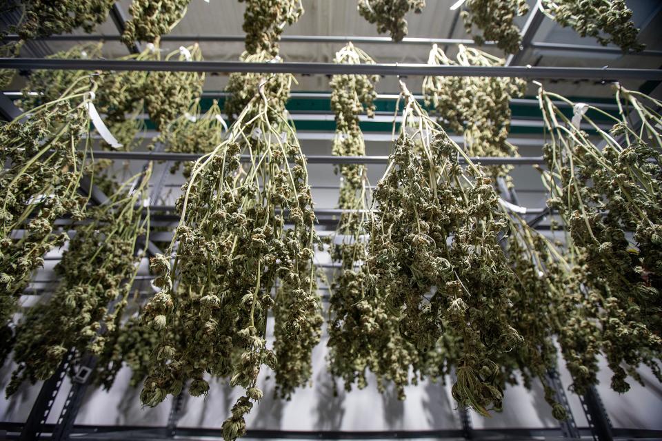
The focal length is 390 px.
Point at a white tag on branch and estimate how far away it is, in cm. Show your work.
Pixel: (101, 127)
Edges: (87, 103), (116, 148)
Size in pixels = sqrt((116 - 87)^2 + (148 - 103)^2) = 54 px
True size ≈ 13.0 cm
Depth = focal length * true size / size in pixels = 390 * 13.0 / 54 = 93.9 cm
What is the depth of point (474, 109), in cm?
114.1
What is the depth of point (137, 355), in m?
1.35
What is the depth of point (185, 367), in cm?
62.9
